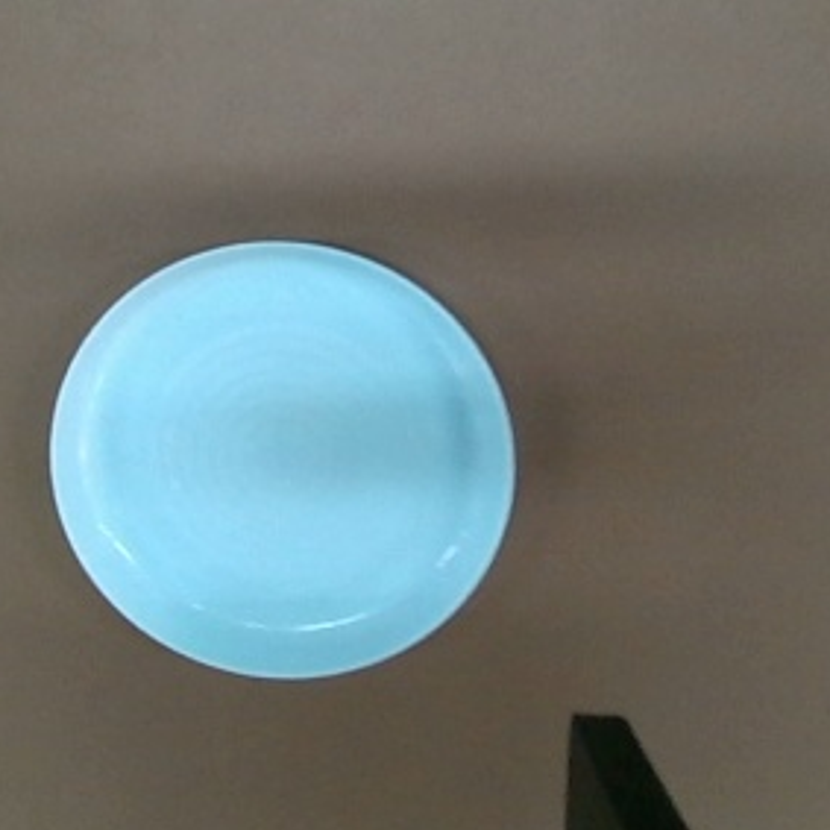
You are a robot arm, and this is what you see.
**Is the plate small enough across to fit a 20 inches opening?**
yes

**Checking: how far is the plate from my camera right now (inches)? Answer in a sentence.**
The estimated depth of the plate from the camera is 18.4 inches.

